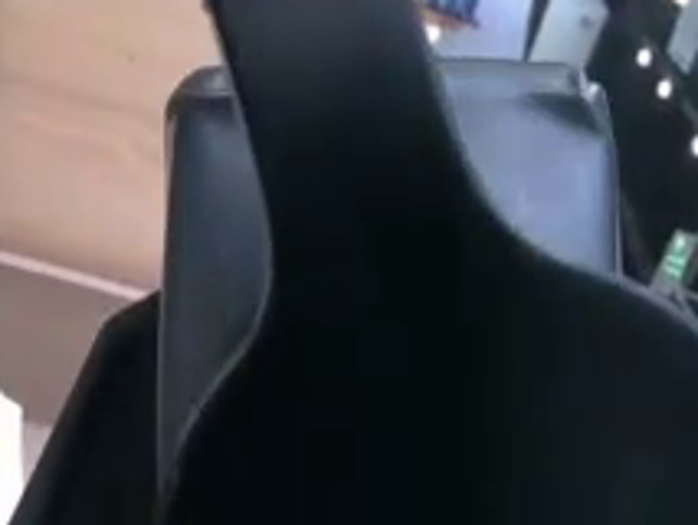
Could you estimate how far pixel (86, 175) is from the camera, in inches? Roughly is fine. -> 30 in
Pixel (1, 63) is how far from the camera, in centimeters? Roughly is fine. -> 74 cm
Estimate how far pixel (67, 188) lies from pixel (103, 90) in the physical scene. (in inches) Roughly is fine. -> 3 in
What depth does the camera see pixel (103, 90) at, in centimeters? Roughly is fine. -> 74 cm
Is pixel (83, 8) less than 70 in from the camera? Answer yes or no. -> Yes
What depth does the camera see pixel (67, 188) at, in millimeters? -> 766 mm
